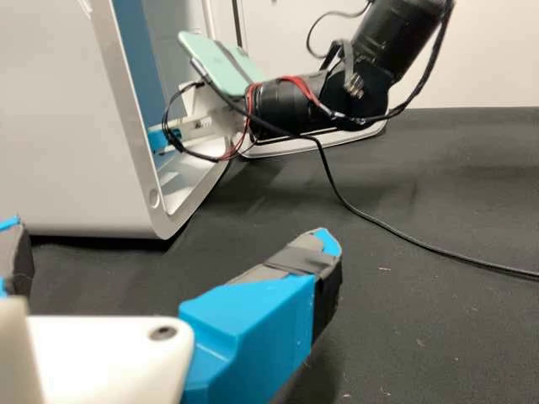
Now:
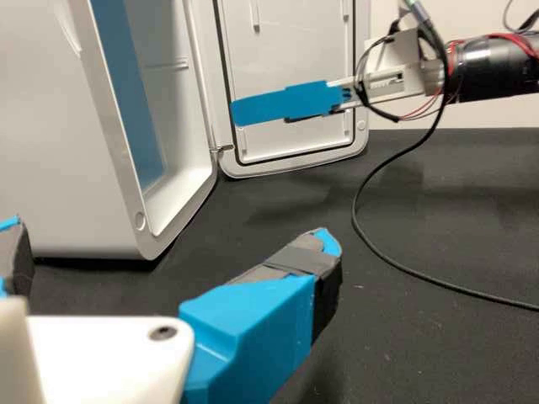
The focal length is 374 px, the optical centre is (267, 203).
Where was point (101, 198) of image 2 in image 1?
[114, 174]
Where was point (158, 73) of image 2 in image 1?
[170, 45]
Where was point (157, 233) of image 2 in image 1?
[171, 212]
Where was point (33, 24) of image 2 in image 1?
out of view
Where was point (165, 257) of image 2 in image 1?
[179, 237]
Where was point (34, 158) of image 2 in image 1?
[43, 131]
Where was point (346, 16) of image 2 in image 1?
out of view
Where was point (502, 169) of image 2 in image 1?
[531, 150]
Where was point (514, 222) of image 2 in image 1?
out of view
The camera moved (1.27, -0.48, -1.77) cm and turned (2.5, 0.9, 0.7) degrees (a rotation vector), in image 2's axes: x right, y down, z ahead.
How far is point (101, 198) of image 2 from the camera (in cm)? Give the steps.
In image 1: (114, 174)
Lens distortion: small
With the camera's turn undone = (114, 174) rotated by (-2.5, -0.9, -0.7) degrees = (107, 192)
Shift in x = 107 - 101 = 6 px, too small to triangulate
Depth by eye ≈ 34.4 cm
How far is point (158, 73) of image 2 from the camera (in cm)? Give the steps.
In image 1: (170, 45)
Lens distortion: small
With the camera's turn undone = (170, 45) rotated by (-2.5, -0.9, -0.7) degrees = (164, 64)
Shift in y = 64 - 73 = -9 px, too small to triangulate
Depth by eye ≈ 52.1 cm
